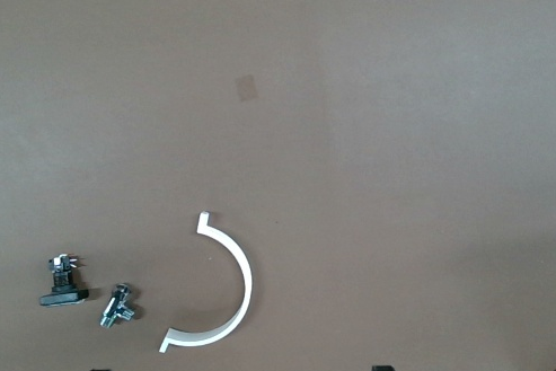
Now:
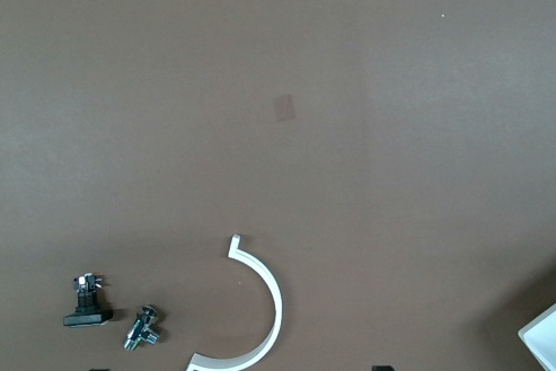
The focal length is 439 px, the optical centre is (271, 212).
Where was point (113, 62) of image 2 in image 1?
[79, 48]
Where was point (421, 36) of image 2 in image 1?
[374, 15]
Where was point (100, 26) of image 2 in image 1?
[65, 13]
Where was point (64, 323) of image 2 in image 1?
[41, 302]
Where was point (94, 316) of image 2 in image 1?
[69, 295]
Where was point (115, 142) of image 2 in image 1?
[84, 126]
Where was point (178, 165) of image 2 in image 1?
[146, 146]
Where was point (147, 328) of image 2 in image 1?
[122, 305]
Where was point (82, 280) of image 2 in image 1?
[57, 261]
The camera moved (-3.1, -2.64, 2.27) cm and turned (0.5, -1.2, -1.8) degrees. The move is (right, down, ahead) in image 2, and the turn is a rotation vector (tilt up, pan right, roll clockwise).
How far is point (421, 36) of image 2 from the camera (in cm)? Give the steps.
Same point in image 1: (374, 15)
Lens distortion: small
With the camera's turn undone = (374, 15) rotated by (-0.5, 1.2, 1.8) degrees = (389, 22)
Shift in x = 389 - 421 = -32 px
Pixels from centre = 389 - 271 = 118 px
Depth = (focal length * move right - pixels from centre * move ahead) / shift = (439 * (-3.1) - 118 * 2.27) / (-32) = (-1360.9 - 267.86) / (-32) = -1628.76 / (-32) = 50.9 cm
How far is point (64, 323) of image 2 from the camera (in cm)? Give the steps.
Same point in image 1: (41, 302)
Lens distortion: small
With the camera's turn undone = (41, 302) rotated by (-0.5, 1.2, 1.8) degrees = (49, 298)
Shift in y = 298 - 323 = -25 px
Pixels from centre = 298 - 212 = 86 px
Depth = (focal length * move down - pixels from centre * move ahead) / shift = (439 * (-2.64) - 86 * 2.27) / (-25) = (-1158.96 - 195.22) / (-25) = -1354.18 / (-25) = 54.2 cm
